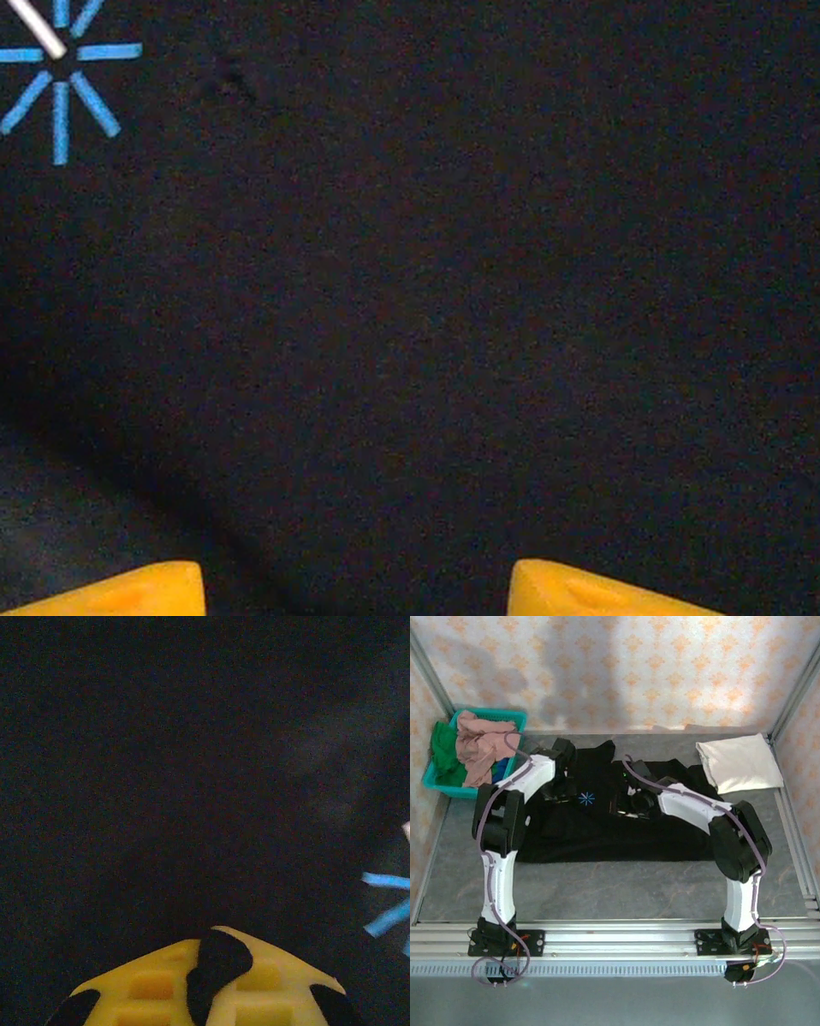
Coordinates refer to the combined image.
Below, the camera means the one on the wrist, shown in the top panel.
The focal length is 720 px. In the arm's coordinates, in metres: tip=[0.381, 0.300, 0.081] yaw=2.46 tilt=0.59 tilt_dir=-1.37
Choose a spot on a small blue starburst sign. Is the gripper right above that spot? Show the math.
Small blue starburst sign: at (57, 53)
Spot straight below the gripper: (482, 480)
Gap right in the image ≈ -0.111 m
Gap up in the image ≈ 0.095 m
Image right, in the arm's axes = (cos(yaw), sin(yaw)) = (cos(2.46), sin(2.46)) = (-0.777, 0.630)
Image up, in the arm's axes = (-sin(yaw), cos(yaw)) = (-0.630, -0.777)
Move = gap right · image right + gap up · image up = -0.111 · (-0.777, 0.630) + 0.095 · (-0.630, -0.777) = (0.026, -0.144) m
New position = tip + move = (0.381, 0.300) + (0.026, -0.144) = (0.407, 0.156) m
Distance to move = √(0.026² + (-0.144)²) = 0.146 m
Lined up (within 0.02 m)? 0.146 ≥ 0.02, so no
